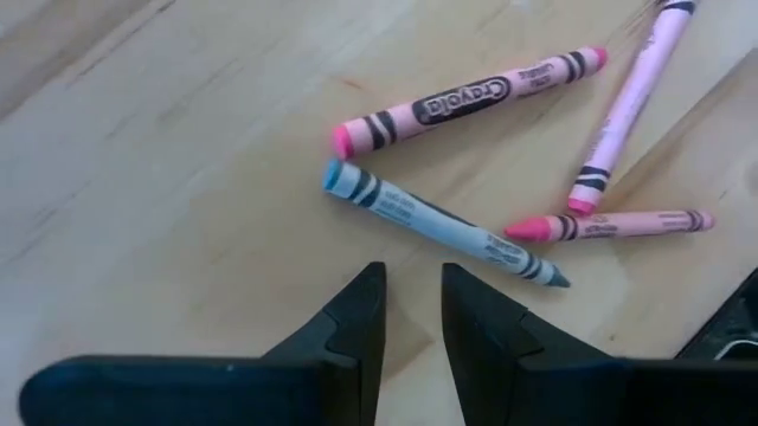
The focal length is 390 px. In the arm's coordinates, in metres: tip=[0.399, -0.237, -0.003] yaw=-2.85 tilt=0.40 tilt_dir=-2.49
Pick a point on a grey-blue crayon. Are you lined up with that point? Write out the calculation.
Grey-blue crayon: pixel (444, 225)
Spot straight below the gripper: (410, 278)
Offset right in the image ≈ 0.007 m
Offset up in the image ≈ 0.017 m
Image right, in the arm's axes = (cos(yaw), sin(yaw)) = (cos(-2.85), sin(-2.85)) = (-0.958, -0.287)
Image up, in the arm's axes = (-sin(yaw), cos(yaw)) = (0.287, -0.958)
Move = offset right · image right + offset up · image up = 0.007 · (-0.958, -0.287) + 0.017 · (0.287, -0.958) = (-0.002, -0.018) m
Goal = tip + move = (0.399, -0.237) + (-0.002, -0.018) = (0.397, -0.255) m
Length of the move = √((-0.002)² + (-0.018)²) = 0.018 m
Lined up (within 0.02 m)? 0.018 < 0.02, so yes
